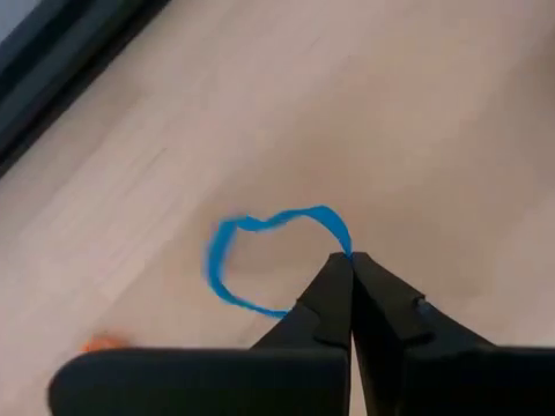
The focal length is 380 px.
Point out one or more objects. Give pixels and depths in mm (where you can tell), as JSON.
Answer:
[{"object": "single blue rubber band", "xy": [254, 247]}, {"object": "bench", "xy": [496, 173], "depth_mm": 144}]

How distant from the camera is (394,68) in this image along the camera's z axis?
0.470 ft

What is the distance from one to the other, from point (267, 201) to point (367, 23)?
0.079 metres

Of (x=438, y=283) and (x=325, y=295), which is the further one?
(x=438, y=283)

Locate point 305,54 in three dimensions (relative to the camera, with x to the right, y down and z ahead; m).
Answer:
(0.011, -0.059, 0.145)

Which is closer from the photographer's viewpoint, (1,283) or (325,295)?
(325,295)

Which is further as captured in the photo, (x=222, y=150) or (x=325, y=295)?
(x=222, y=150)

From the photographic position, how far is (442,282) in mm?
150

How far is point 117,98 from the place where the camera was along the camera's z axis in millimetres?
152

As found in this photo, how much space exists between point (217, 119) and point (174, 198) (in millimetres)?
36

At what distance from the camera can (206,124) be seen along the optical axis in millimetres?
151

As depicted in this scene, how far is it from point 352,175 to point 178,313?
0.301ft

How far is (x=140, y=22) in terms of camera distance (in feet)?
0.474

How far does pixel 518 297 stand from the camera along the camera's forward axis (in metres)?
0.149

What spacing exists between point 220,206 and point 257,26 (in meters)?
0.071

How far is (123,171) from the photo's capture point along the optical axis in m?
0.155

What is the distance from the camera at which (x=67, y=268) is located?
16.1 centimetres

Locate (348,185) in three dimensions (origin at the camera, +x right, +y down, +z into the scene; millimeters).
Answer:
(29, -9, 149)
